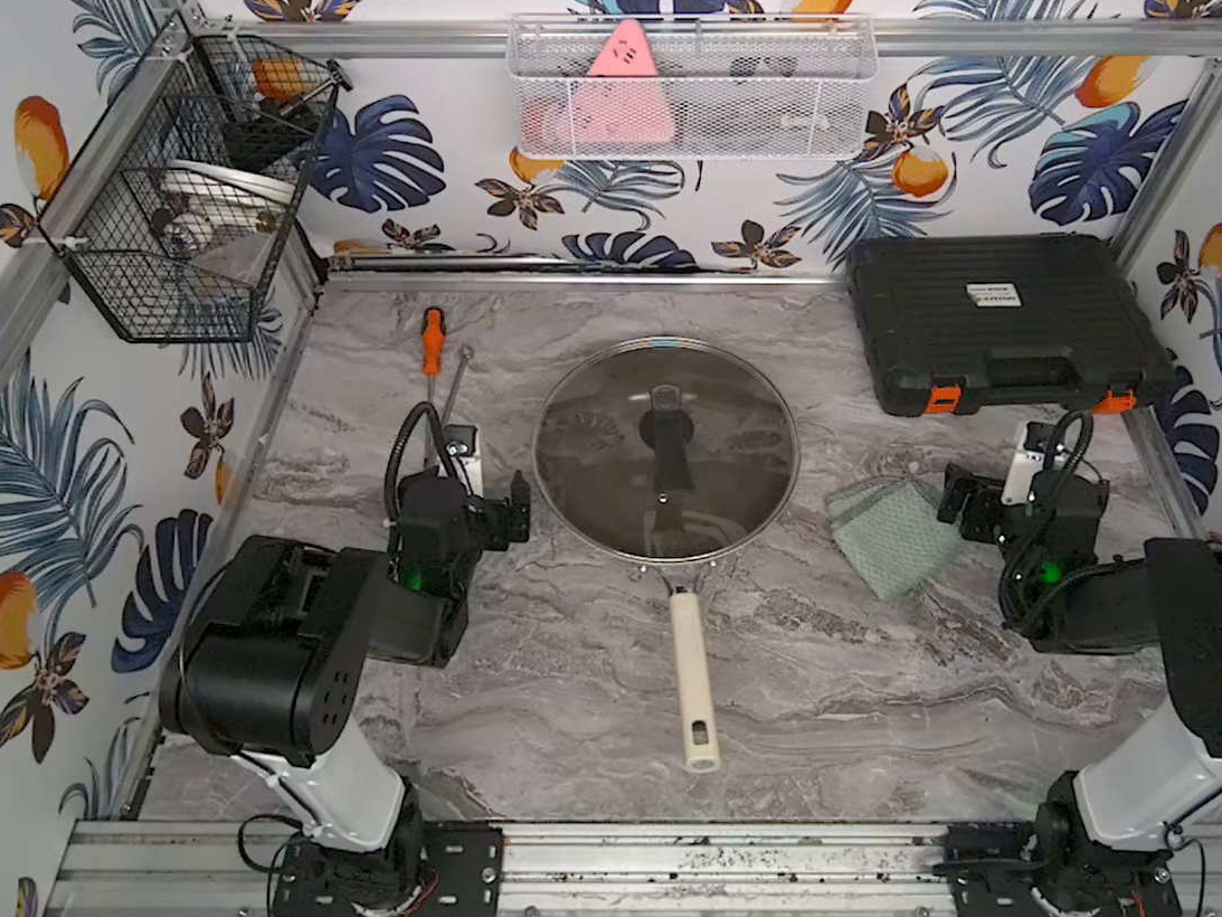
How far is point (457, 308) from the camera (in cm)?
121.3
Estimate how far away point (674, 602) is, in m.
0.834
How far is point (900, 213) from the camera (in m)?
1.179
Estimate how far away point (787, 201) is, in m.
1.167
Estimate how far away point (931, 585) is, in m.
0.945
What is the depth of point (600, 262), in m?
1.303
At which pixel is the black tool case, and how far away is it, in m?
(1025, 314), 1.110 m
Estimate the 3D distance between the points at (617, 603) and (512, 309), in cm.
48.3
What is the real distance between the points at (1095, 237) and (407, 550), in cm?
103.0
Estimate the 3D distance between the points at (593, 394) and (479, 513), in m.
0.344
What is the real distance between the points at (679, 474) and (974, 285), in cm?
55.2
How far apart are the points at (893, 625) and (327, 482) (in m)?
0.689
